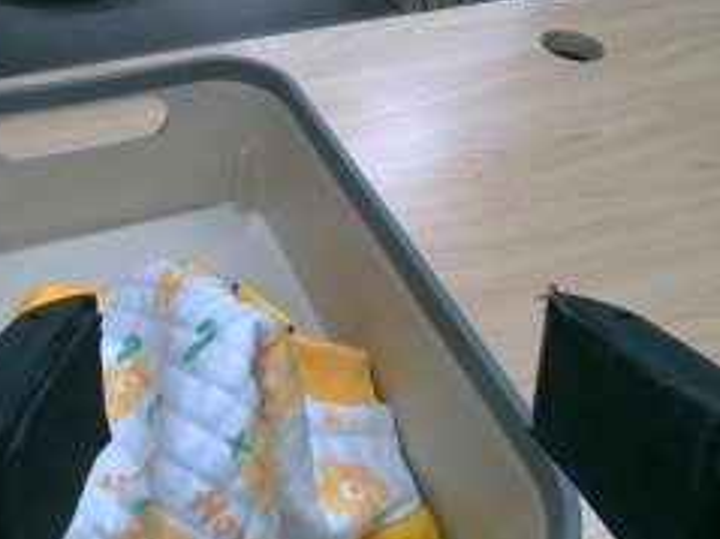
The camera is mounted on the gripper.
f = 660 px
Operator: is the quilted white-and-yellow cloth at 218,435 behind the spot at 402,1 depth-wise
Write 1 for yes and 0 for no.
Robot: 0
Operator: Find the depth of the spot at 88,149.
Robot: Around 30.9 cm
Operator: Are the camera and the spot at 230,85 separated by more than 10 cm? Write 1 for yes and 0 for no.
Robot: 1
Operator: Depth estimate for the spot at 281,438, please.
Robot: Around 19.2 cm
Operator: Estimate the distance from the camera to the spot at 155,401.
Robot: Around 19.9 cm
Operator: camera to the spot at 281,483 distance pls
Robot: Around 19.4 cm
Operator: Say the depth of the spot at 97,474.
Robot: Around 18.8 cm
